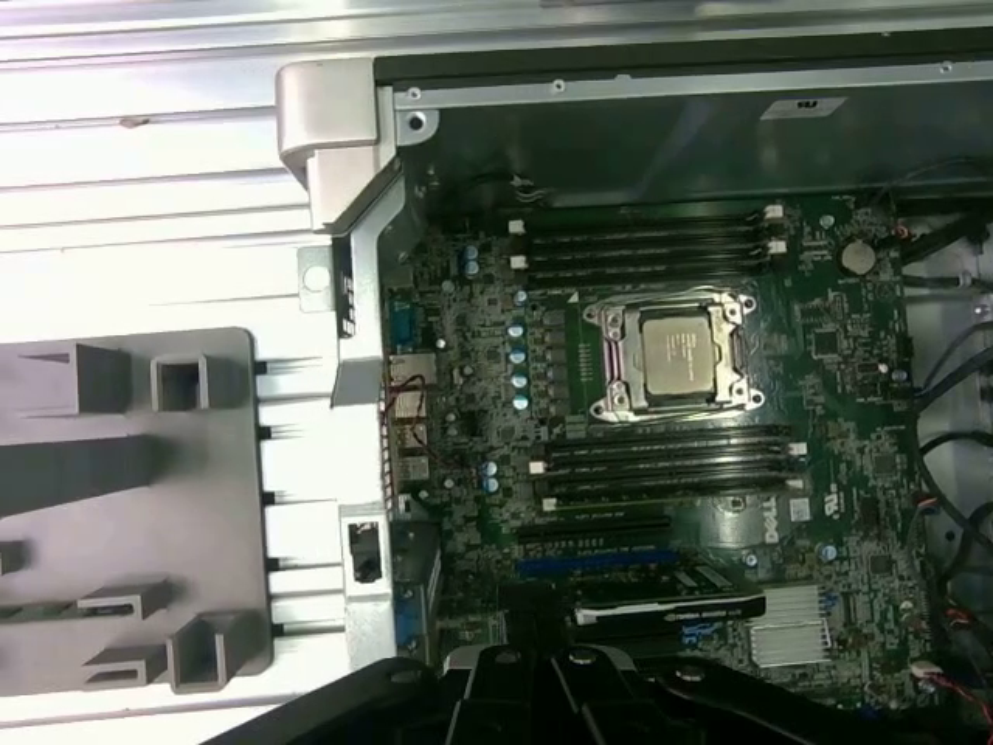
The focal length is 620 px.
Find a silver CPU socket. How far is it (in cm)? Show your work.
Pixel: (677, 359)
Edge pixels: (668, 295), (678, 416)
Span in pixels = √((678 - 668)² + (416 - 295)²) = 121 px
Physical span ≈ 7.0 cm
Depth = focal length × physical span / span in pixels = 620 × 7.0 / 121 = 35.9 cm
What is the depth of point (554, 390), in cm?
35.1
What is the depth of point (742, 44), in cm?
21.3
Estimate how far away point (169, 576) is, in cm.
36.1
